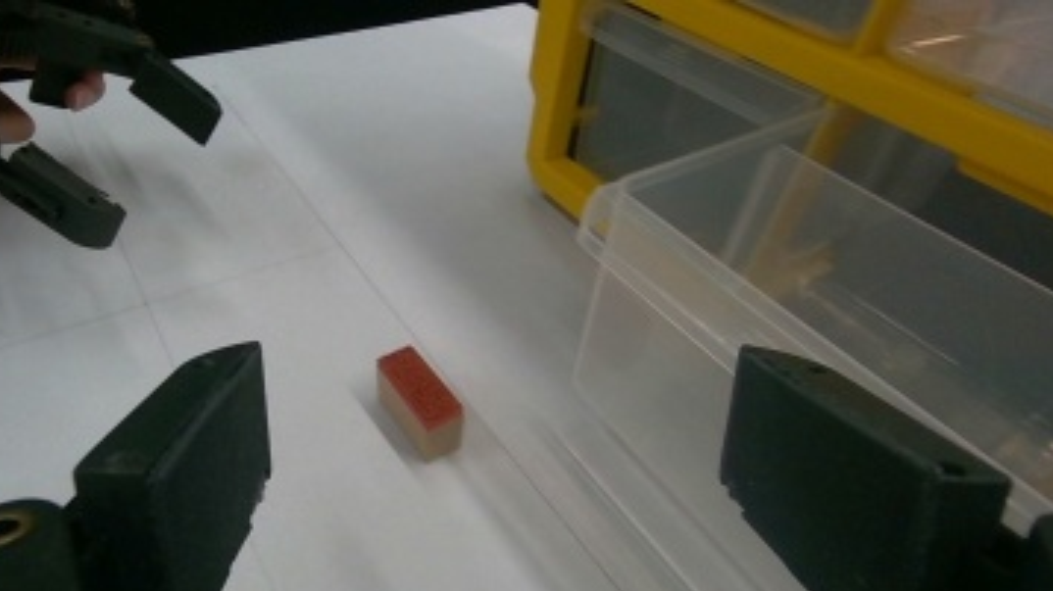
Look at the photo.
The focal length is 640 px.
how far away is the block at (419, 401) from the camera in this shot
It's roughly 219 mm from the lens.
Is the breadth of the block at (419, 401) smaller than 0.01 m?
no
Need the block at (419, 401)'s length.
40 mm end to end.
